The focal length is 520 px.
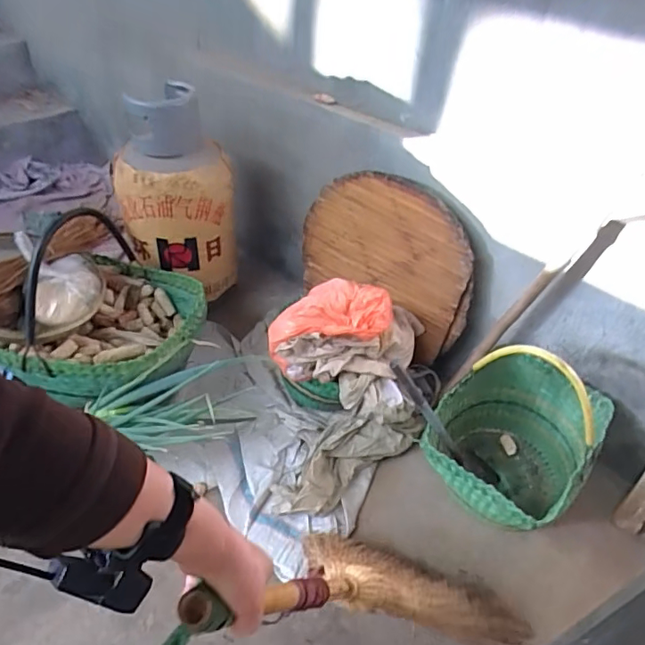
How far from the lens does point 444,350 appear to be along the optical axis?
4.633 ft

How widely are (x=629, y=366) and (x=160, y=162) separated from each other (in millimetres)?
1304

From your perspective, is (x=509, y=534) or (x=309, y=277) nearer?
(x=509, y=534)

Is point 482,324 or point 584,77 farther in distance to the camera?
point 482,324

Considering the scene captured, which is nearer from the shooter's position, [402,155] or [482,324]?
[402,155]

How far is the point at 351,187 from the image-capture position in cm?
137.4

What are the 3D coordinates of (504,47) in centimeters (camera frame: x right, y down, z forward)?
(38.5, -58.0, 109.3)

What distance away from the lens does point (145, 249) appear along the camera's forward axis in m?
1.558

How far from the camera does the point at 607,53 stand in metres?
1.014

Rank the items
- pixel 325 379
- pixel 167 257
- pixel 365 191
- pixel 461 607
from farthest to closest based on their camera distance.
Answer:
pixel 167 257, pixel 365 191, pixel 325 379, pixel 461 607

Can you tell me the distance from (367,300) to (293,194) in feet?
1.982

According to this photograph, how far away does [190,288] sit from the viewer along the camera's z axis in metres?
1.456

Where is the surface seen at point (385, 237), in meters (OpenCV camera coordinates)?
(0.169, -0.229, 1.395)

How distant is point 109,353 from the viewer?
50.45 inches

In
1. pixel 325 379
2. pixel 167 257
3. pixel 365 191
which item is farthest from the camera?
pixel 167 257

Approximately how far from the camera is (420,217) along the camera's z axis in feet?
4.276

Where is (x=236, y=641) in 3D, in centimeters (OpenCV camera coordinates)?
(-17.6, 65.4, 106.1)

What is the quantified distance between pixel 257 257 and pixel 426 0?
94.2 cm

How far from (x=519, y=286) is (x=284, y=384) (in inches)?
27.32

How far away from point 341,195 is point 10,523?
1.223 meters

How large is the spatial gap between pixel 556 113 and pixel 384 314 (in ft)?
1.998

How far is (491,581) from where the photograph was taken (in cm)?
122.5

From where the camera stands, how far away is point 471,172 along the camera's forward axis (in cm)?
136.3
